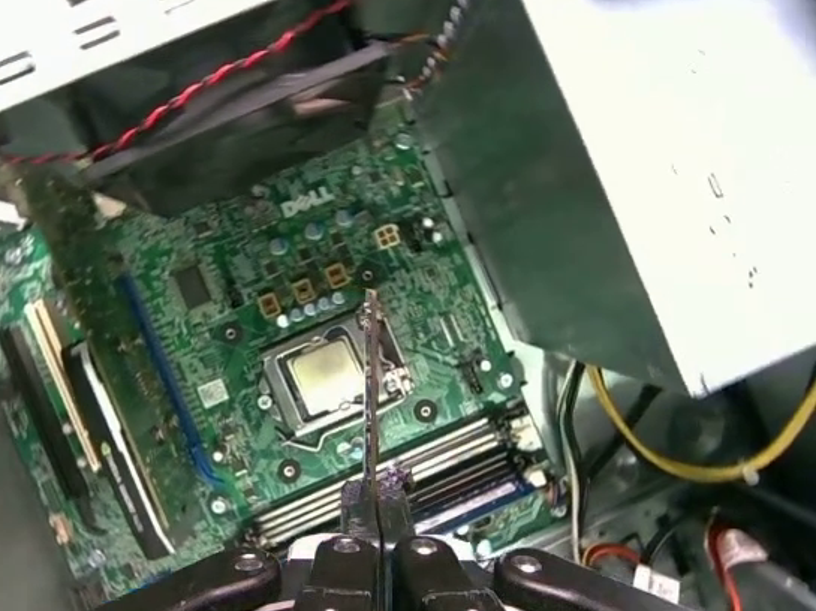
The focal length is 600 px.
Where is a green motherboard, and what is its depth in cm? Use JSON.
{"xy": [213, 313], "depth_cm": 29.9}
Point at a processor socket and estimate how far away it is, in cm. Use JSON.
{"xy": [313, 381], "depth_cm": 29.4}
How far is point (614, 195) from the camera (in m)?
0.162
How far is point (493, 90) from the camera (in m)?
0.205
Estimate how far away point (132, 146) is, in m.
0.156
